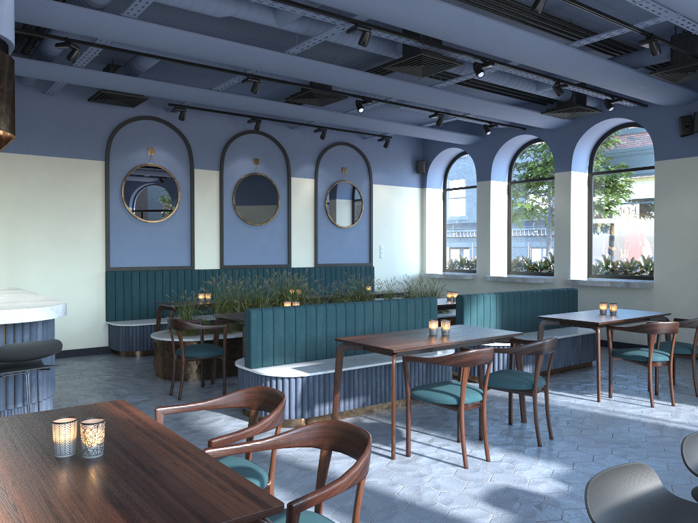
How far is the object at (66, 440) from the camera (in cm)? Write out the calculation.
Edges: (64, 417), (64, 457)
Physical size ≈ 13.5 cm
Apparent size = 457 - 417 = 40 px
Focal length ≈ 600 px
Depth = focal length × physical size / apparent size = 600 × 13.5 / 40 = 202.5 cm
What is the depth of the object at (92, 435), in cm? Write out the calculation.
Edges: (92, 418), (92, 458)
Physical size ≈ 13.6 cm
Apparent size = 458 - 418 = 40 px
Depth = focal length × physical size / apparent size = 600 × 13.6 / 40 = 204.0 cm
